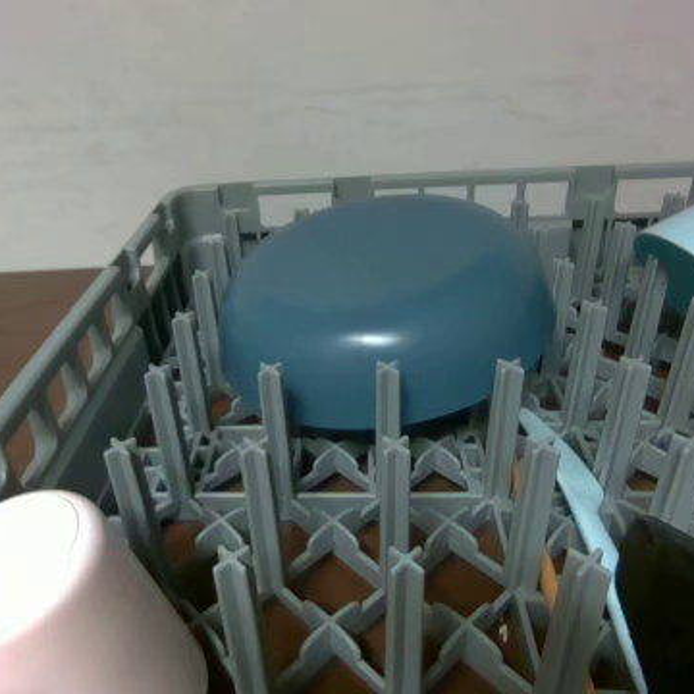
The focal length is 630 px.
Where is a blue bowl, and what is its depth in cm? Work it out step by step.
Pixel: (401, 278)
Endpoints: (223, 346), (543, 280)
Span in pixels = √((543 − 223)² + (346 − 280)²) = 327 px
Physical span ≈ 17.2 cm
Distance = focal length × physical span / span in pixels = 630 × 17.2 / 327 = 33.1 cm
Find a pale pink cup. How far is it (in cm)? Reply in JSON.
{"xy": [80, 627], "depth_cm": 17.2}
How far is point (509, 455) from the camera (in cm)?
29.7
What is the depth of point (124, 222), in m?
0.615
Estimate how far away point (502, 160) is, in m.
0.561
